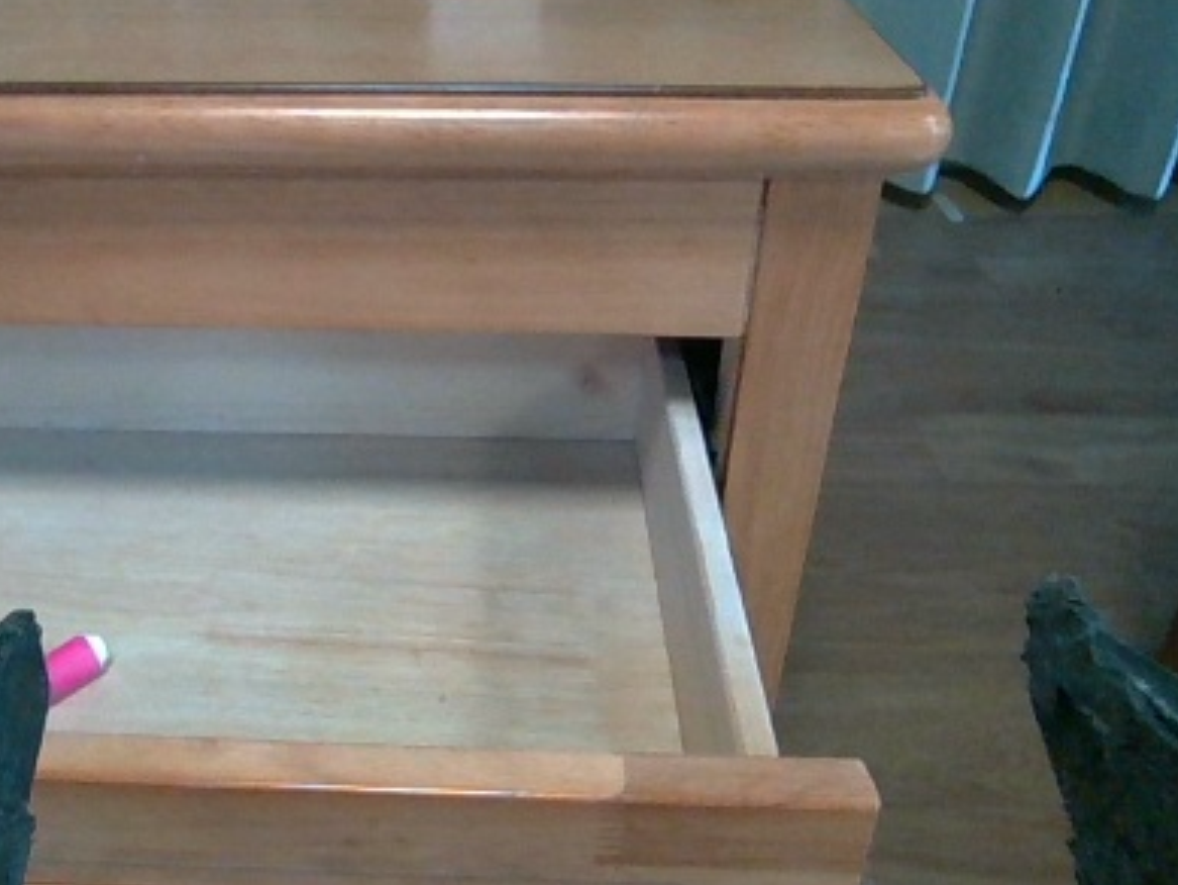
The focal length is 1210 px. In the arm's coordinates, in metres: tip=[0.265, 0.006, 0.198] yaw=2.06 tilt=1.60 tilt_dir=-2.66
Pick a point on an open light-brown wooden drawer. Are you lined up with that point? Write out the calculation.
Open light-brown wooden drawer: pixel (701, 537)
Where the gripper would land if lowered straight down: below the picture
Gap right in the picture ≈ 0.077 m
Gap up in the picture ≈ 0.234 m
Picture right, in the arm's axes = (cos(yaw), sin(yaw)) = (cos(2.06), sin(2.06)) = (-0.470, 0.883)
Picture up, in the arm's axes = (-sin(yaw), cos(yaw)) = (-0.883, -0.470)
Move = gap right × picture right + gap up × picture up = 0.077 × (-0.470, 0.883) + 0.234 × (-0.883, -0.470) = (-0.243, -0.042) m
Target = tip + move = (0.265, 0.006) + (-0.243, -0.042) = (0.022, -0.036) m
Length of the move = √((-0.243)² + (-0.042)²) = 0.247 m
Lined up (within 0.02 m)? 0.247 ≥ 0.02, so no
